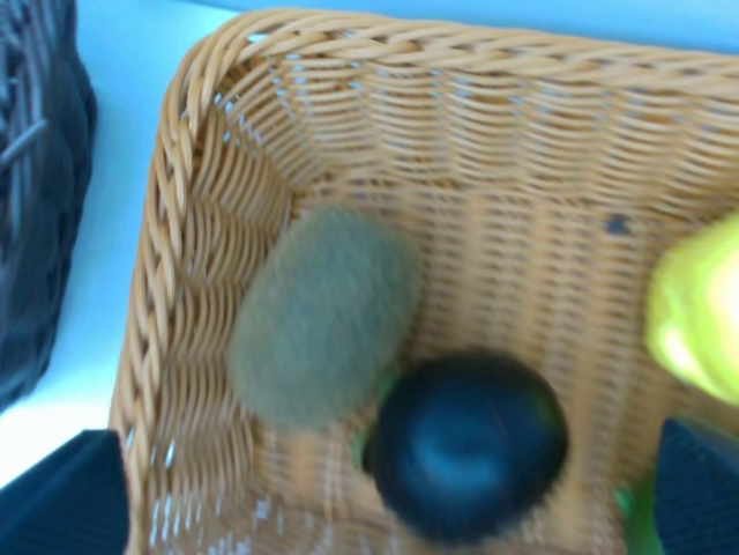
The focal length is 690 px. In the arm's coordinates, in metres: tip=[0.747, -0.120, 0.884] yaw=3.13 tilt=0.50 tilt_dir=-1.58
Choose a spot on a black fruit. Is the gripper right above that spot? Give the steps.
Black fruit: pixel (468, 444)
Where the gripper would land: (385, 414)
Gap right in the picture ~ 0.024 m
Gap up in the picture ~ -0.007 m
Picture right, in the arm's axes = (cos(yaw), sin(yaw)) = (cos(3.13), sin(3.13)) = (-1.000, 0.012)
Picture up, in the arm's axes = (-sin(yaw), cos(yaw)) = (-0.012, -1.000)
Move = gap right * picture right + gap up * picture up = 0.024 * (-1.000, 0.012) + (-0.007) * (-0.012, -1.000) = (-0.024, 0.007) m
New position = tip + move = (0.747, -0.120) + (-0.024, 0.007) = (0.723, -0.113) m
Length of the move = sqrt((-0.024)**2 + 0.007**2) = 0.025 m
Lined up (within 0.02 m)? 0.025 >= 0.02, so no
